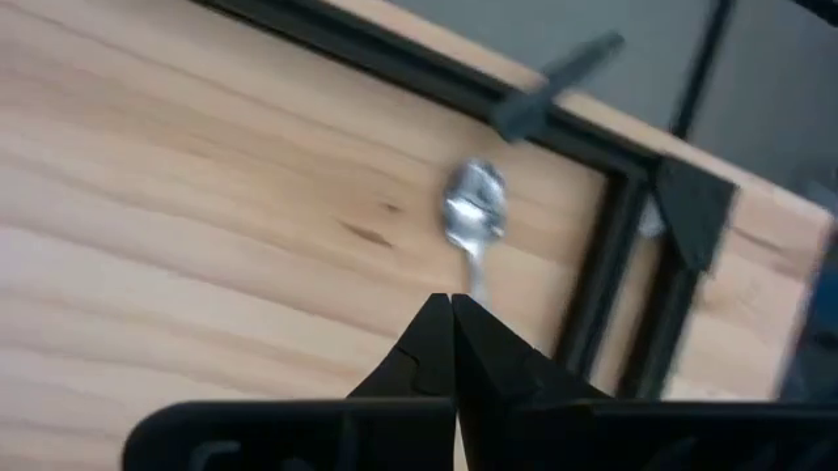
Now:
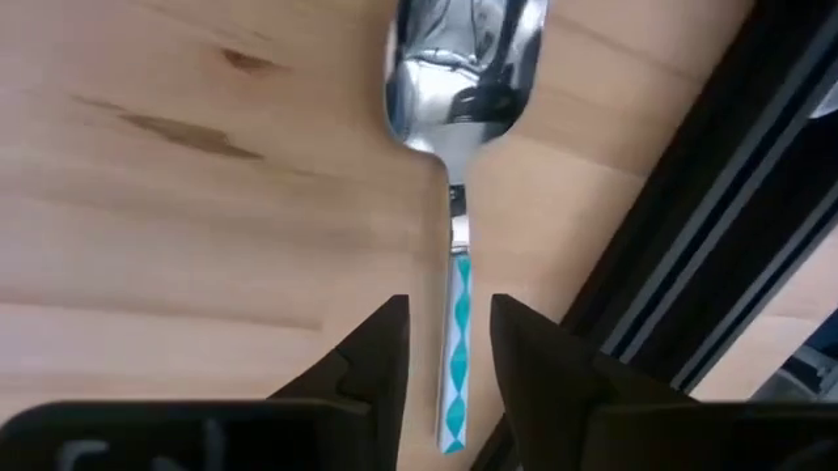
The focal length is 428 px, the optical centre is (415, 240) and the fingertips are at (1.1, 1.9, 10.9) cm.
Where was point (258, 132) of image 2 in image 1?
[393, 235]
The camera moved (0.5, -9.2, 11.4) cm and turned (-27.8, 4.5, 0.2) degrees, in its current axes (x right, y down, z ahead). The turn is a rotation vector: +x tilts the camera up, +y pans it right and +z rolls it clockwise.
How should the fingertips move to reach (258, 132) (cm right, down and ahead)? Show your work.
Match in image 1: (393, 235)
Lens distortion: small
Without the rotation = (393, 235) rotated by (27.8, -4.5, -0.2) degrees = (353, 7)
Parallax in y = 7 - 132 = -125 px
Pixels from centre = 7 - 240 = -233 px
Depth = (focal length * move down - pixels from centre * move ahead) / parallax = (428 * (-9.2) - (-233) * 11.4) / (-125) = (-3937.6 - (-2656.2)) / (-125) = -1281.4 / (-125) = 10.3 cm
Right of the camera = (x - centre x) * depth / focal length = (258 - 415) * 10.3 / 428 = -3.8 cm
Down from the camera = (y - centre y) * depth / focal length = (132 - 240) * 10.3 / 428 = -2.6 cm
Offset = (right, down, depth) - fingertips = (-3.8, -2.6, 10.3) - (1.1, 1.9, 10.9) = (-4.9, -4.5, -0.6) cm
Between the fingers? no
